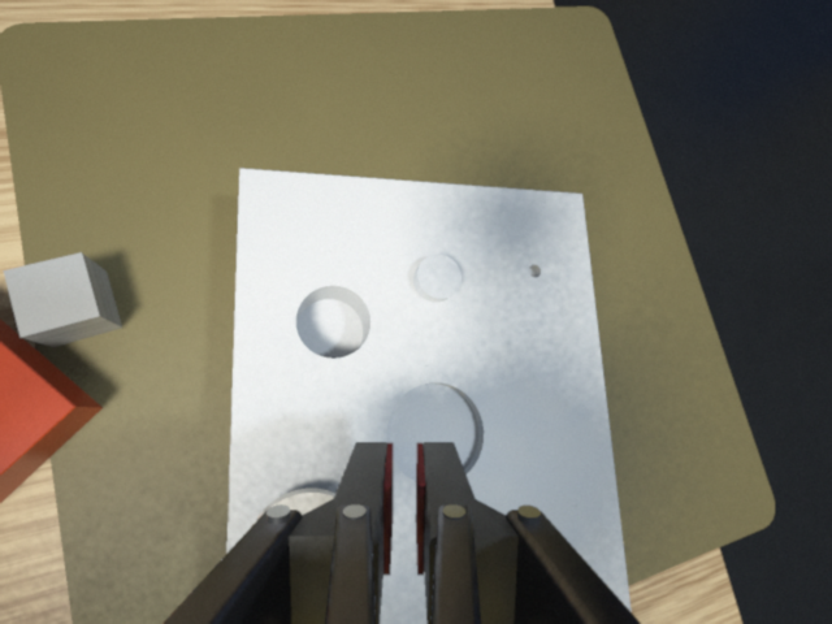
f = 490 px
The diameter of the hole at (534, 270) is 0.6 cm.
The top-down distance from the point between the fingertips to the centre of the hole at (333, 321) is 6.0 cm.
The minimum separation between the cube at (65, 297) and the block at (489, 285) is 5.6 cm.
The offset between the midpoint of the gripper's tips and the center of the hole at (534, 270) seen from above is 11.4 cm.
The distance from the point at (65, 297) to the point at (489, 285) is 18.0 cm.
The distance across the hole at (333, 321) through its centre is 3.1 cm.
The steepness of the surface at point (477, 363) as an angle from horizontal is 0 degrees.
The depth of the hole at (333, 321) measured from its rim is 2.6 cm.
